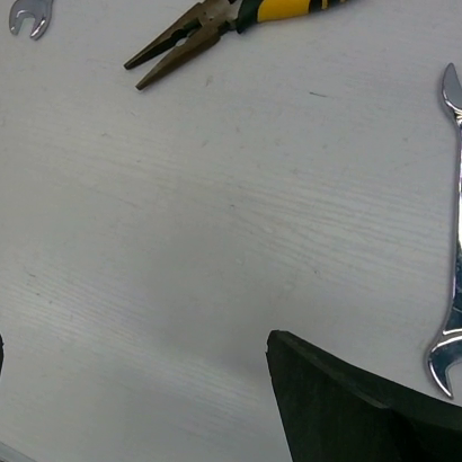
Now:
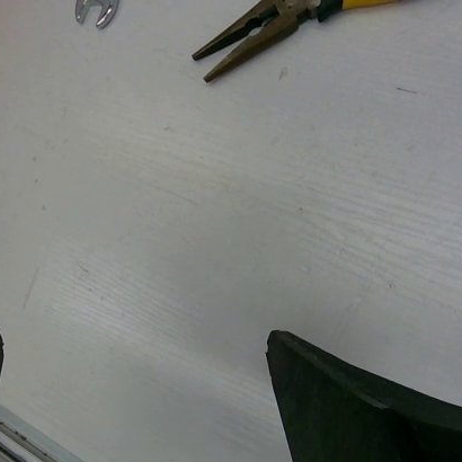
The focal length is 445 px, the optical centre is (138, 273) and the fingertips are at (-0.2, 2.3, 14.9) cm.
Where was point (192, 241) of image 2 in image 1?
[134, 241]
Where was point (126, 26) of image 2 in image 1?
[60, 37]
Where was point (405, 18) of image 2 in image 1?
[312, 30]
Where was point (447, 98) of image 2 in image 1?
[353, 101]
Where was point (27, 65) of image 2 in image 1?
out of view
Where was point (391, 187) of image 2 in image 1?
[310, 182]
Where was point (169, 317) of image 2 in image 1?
[117, 315]
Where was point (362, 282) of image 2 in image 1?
[290, 270]
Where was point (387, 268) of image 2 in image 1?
[311, 256]
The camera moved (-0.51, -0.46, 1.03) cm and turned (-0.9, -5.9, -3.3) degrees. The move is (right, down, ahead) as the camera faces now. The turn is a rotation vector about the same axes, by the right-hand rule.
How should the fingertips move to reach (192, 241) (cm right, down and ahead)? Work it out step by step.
In image 1: (134, 241)
Lens distortion: small
Without the rotation = (134, 241) rotated by (0.9, 5.9, 3.3) degrees = (182, 235)
Disparity in x = 182 - 192 = -10 px
Pixels from centre = 182 - 138 = 44 px
Depth = (focal length * move right - pixels from centre * move ahead) / disparity = (445 * (-0.51) - 44 * 1.03) / (-10) = (-226.95 - 45.32) / (-10) = -272.27 / (-10) = 27.2 cm
Right of the camera = (x - centre x) * depth / focal length = (192 - 138) * 27.2 / 445 = 3.3 cm
Down from the camera = (y - centre y) * depth / focal length = (241 - 273) * 27.2 / 445 = -2.0 cm
Offset = (right, down, depth) - fingertips = (3.3, -2.0, 27.2) - (-0.2, 2.3, 14.9) = (3.5, -4.3, 12.3) cm
Between the fingers? no
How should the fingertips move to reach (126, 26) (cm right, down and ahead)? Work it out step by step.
In image 1: (60, 37)
Lens distortion: small
Without the rotation = (60, 37) rotated by (0.9, 5.9, 3.3) degrees = (120, 28)
Disparity in x = 120 - 126 = -6 px, too small to triangulate
Estimated depth ~ 28.3 cm
Right of the camera ~ -0.8 cm
Down from the camera ~ -15.9 cm
Offset = (right, down, depth) - fingertips = (-0.8, -15.9, 28.3) - (-0.2, 2.3, 14.9) = (-0.6, -18.2, 13.4) cm
Between the fingers? no
